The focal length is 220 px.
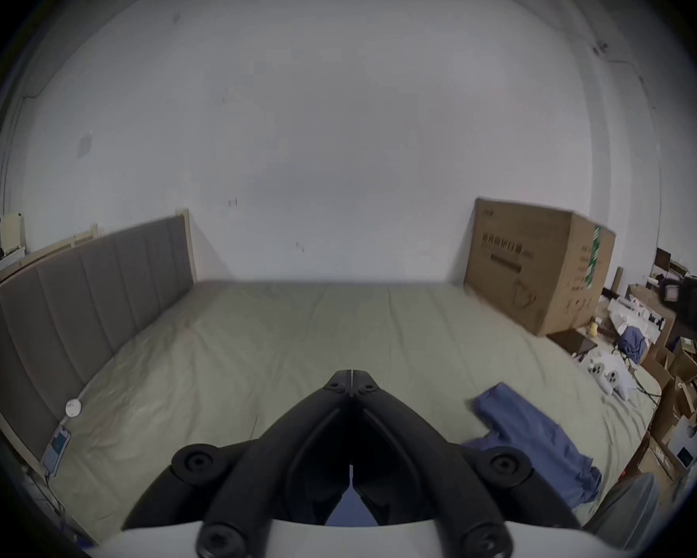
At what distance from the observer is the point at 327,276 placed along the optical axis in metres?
1.120

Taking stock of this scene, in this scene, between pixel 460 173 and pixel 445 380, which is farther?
pixel 460 173

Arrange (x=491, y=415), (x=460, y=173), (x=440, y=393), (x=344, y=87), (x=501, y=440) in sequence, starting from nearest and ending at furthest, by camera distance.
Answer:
(x=501, y=440), (x=491, y=415), (x=440, y=393), (x=344, y=87), (x=460, y=173)

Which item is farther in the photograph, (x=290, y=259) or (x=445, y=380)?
(x=290, y=259)

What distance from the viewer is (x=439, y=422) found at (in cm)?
37.3

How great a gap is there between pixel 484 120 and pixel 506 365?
1.220 m

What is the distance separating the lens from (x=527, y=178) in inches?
39.20

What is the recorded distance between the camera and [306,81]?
0.770 m

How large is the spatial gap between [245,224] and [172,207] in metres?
0.459

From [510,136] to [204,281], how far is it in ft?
6.293

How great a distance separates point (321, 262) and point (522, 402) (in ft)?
3.229

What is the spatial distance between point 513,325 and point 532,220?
0.434 m

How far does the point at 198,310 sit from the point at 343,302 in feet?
1.928

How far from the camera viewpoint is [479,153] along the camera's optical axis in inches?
37.18

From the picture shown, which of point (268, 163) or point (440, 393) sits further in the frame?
point (268, 163)

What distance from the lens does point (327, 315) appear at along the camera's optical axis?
2.576 ft

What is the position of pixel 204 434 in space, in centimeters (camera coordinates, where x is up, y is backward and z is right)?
(-29.9, -30.2, -27.9)

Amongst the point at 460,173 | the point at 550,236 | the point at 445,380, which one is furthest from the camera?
the point at 460,173

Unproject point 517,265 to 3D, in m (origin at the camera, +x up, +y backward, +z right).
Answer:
(0.057, -0.779, 0.726)

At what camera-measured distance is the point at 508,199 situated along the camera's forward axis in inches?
41.30

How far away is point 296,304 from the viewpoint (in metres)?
0.850

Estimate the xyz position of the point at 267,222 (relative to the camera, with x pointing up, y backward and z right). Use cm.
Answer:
(26.8, -99.9, -38.7)

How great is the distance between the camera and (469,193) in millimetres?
1027
